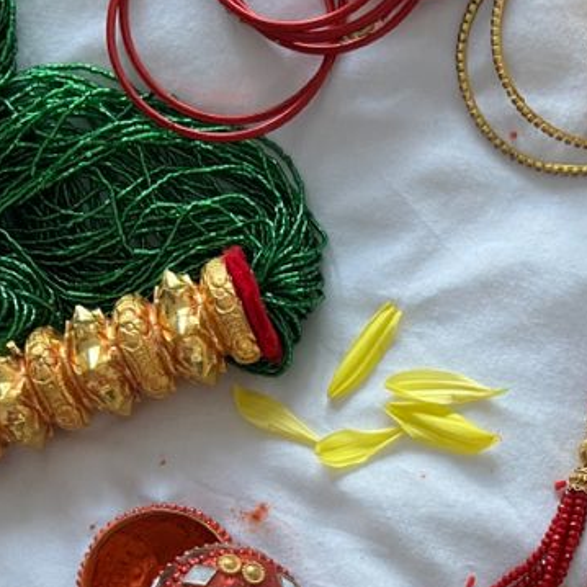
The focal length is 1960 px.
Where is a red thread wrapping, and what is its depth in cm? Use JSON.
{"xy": [254, 304], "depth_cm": 47.2}
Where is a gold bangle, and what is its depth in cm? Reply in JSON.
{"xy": [517, 98], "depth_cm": 48.1}
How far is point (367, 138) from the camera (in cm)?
49.1
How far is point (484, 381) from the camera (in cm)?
49.0
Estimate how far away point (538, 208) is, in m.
0.487
